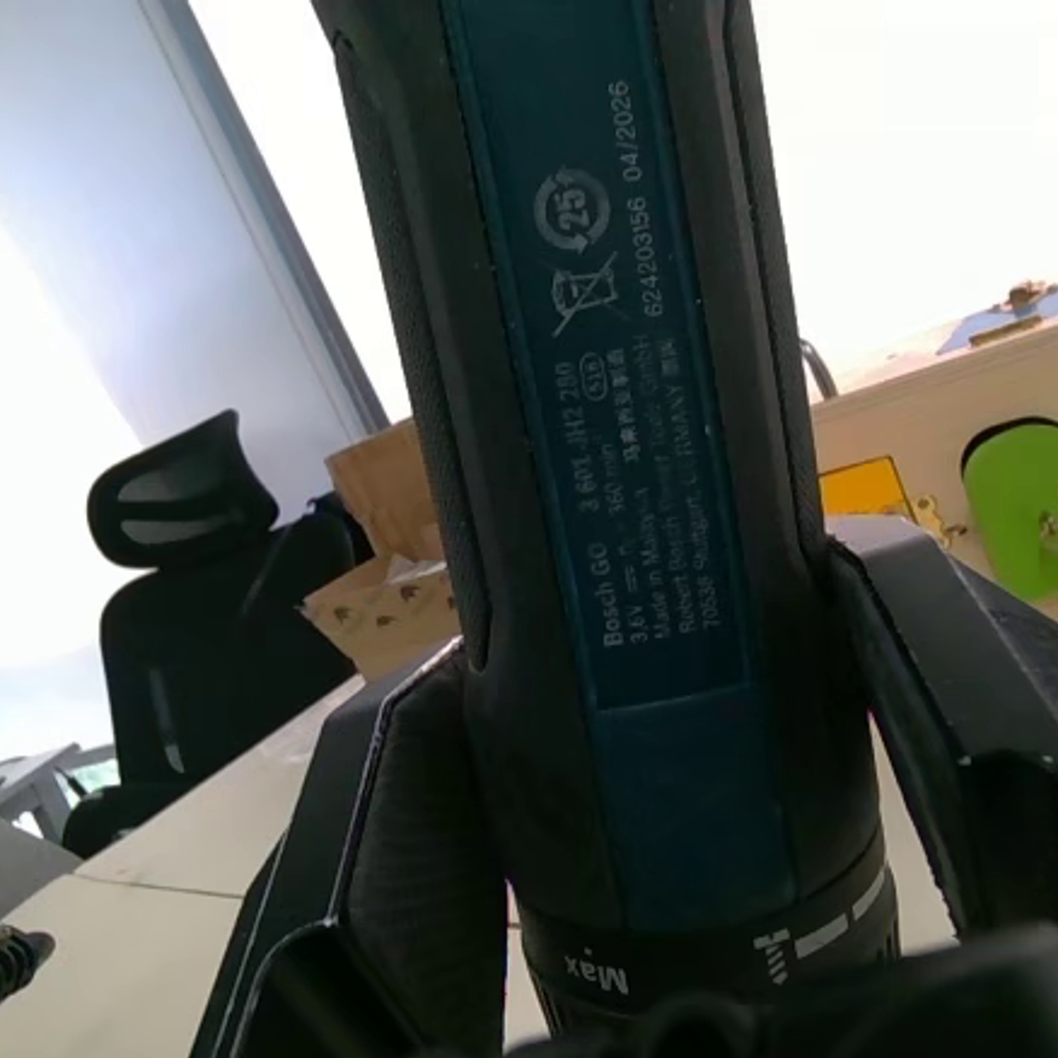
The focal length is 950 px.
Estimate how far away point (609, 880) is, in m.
0.079
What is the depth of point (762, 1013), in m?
0.062
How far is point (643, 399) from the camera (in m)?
0.069
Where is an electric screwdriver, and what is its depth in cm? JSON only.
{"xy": [566, 167], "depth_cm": 6.6}
